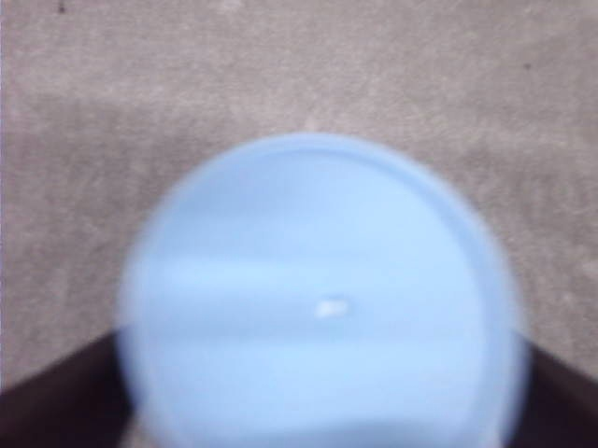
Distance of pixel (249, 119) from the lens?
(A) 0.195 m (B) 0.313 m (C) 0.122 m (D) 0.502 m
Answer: A
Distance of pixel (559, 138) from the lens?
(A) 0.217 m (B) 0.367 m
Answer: A
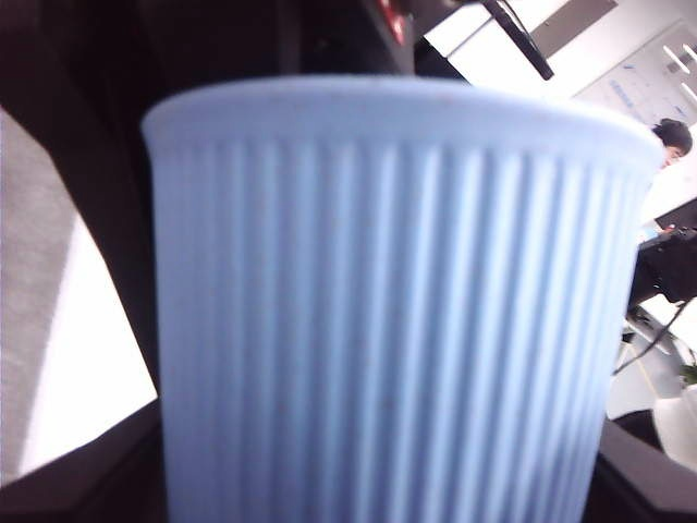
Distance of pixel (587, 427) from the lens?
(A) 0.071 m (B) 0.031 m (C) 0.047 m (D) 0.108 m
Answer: A
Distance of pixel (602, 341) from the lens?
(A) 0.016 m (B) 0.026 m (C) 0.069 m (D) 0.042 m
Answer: C
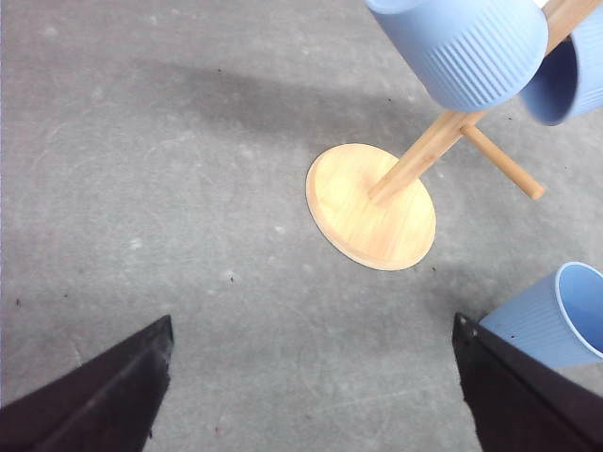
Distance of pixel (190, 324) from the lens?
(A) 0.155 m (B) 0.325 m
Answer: B
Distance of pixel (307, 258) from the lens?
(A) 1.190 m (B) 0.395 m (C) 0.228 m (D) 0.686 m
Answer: B
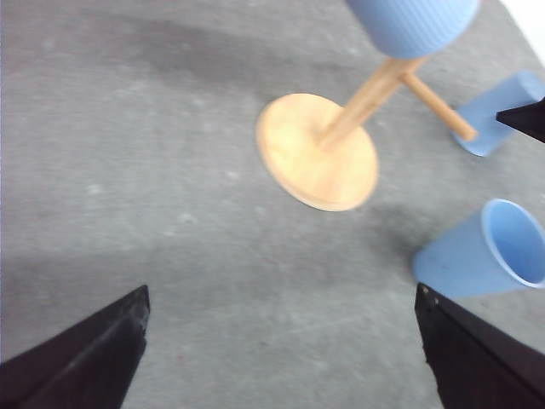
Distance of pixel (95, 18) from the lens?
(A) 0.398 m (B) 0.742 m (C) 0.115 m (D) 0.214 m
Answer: A
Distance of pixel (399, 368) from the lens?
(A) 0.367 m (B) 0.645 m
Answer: A
